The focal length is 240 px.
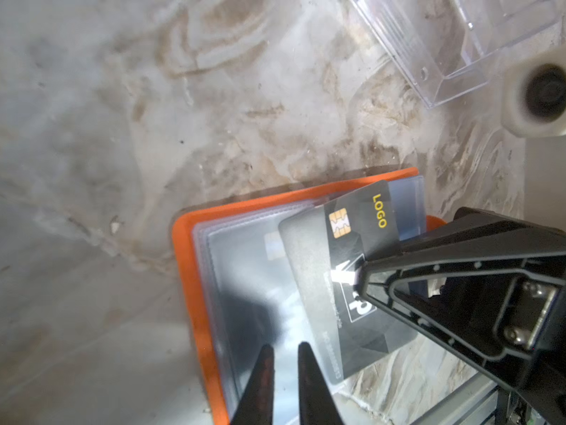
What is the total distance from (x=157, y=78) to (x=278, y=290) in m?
0.088

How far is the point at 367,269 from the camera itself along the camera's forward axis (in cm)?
11.0

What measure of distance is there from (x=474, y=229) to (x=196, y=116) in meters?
0.140

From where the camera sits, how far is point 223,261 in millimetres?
95

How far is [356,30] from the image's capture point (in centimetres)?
12.5

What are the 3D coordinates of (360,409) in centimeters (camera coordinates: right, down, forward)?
(5.0, 11.9, 14.8)

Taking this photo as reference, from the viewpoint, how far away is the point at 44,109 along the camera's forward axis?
0.233 feet

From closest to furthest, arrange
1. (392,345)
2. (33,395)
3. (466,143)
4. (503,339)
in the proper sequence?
(33,395) → (503,339) → (392,345) → (466,143)

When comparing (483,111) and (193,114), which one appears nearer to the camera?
(193,114)

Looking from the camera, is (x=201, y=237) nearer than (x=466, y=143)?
Yes

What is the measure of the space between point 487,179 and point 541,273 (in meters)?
0.147

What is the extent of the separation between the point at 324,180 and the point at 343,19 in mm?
74

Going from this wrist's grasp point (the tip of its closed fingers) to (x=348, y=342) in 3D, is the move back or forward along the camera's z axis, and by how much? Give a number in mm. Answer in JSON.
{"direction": "forward", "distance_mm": 27}

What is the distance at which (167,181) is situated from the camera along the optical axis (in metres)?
0.087

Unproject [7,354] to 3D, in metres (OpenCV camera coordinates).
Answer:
(-0.081, 0.039, 0.069)

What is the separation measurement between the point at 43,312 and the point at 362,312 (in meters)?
0.125

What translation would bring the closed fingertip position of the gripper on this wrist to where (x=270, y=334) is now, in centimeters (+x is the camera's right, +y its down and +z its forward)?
(-0.6, -0.4, 1.3)

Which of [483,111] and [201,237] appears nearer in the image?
[201,237]

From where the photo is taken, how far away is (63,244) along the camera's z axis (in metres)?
0.074

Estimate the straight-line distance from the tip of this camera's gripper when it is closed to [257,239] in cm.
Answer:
4.6

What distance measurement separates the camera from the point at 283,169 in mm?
110

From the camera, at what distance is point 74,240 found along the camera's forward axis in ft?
0.248

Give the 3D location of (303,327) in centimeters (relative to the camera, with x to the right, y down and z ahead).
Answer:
(1.0, 5.1, 11.1)

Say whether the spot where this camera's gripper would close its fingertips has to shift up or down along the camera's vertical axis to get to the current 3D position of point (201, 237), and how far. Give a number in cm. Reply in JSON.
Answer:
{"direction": "up", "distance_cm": 4.6}

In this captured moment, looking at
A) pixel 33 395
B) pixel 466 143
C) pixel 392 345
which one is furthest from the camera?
pixel 466 143

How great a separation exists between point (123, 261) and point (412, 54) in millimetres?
182

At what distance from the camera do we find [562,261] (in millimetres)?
94
